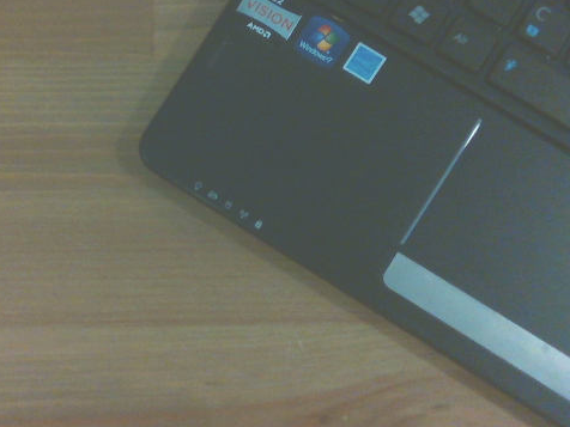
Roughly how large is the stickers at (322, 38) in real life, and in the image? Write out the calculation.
True size ~ 1.4 cm
Opposite edges: (310, 58), (334, 22)
Size in the image = sqrt((334 - 310)**2 + (58 - 22)**2) = 43 px
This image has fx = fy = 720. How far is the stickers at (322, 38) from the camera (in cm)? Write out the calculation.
Distance from the camera = focal length * true size / size in the image = 720 * 1.4 / 43 = 23.4 cm
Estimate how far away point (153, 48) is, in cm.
25.2
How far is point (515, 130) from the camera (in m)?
0.230
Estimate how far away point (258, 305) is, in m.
0.237
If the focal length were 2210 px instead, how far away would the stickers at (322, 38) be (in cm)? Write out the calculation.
Distance from the camera = focal length * true size / size in the image = 2210 * 1.4 / 43 = 72.0 cm
